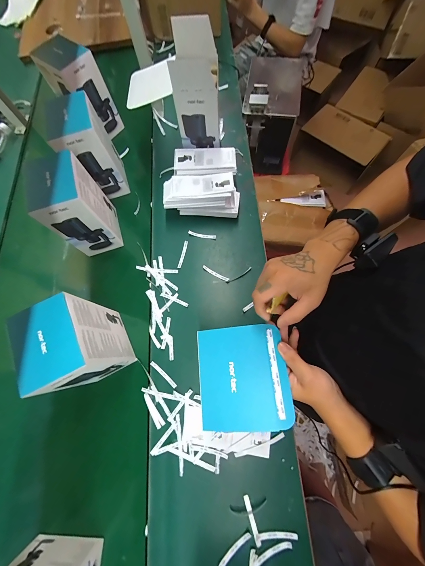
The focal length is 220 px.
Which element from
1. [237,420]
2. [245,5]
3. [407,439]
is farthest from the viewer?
[245,5]

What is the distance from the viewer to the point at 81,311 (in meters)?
0.445

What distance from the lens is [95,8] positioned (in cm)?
103.7

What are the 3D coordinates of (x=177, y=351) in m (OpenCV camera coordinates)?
(-0.095, 0.186, 0.594)

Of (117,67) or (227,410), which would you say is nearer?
(227,410)

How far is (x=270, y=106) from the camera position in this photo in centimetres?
80.4

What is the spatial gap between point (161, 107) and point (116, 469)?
1.260 meters

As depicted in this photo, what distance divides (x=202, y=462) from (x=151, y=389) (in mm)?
204

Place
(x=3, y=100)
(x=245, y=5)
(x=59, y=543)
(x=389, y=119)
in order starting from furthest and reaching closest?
(x=389, y=119)
(x=245, y=5)
(x=3, y=100)
(x=59, y=543)

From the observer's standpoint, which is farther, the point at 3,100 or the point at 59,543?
the point at 3,100

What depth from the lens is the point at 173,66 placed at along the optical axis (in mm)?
502

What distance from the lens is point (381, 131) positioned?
1414 millimetres

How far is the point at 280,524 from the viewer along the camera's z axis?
0.474 meters

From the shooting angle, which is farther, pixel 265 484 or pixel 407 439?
pixel 265 484

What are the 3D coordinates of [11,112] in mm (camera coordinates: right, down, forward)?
(-744, -634, 815)

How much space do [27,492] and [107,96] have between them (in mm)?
1210

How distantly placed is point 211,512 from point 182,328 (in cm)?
41.1

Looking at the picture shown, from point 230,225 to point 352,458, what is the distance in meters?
0.602

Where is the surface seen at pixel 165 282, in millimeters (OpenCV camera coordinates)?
(-138, 0, 648)

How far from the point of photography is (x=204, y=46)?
0.567 metres

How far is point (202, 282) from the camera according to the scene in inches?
25.35

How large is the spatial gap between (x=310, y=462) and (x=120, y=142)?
1.741m

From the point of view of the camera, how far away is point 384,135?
1414 millimetres
